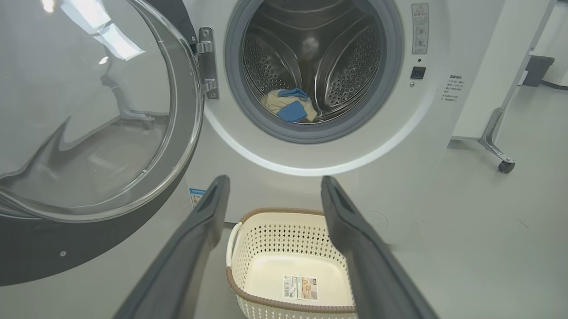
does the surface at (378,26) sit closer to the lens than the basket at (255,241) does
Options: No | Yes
Yes
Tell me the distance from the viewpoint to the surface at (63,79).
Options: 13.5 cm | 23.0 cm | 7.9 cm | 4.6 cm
23.0 cm
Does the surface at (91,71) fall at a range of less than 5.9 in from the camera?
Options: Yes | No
No
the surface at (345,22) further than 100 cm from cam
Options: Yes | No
No
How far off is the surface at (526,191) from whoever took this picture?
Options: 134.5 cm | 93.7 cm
93.7 cm
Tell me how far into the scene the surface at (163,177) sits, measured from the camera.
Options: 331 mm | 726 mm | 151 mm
331 mm
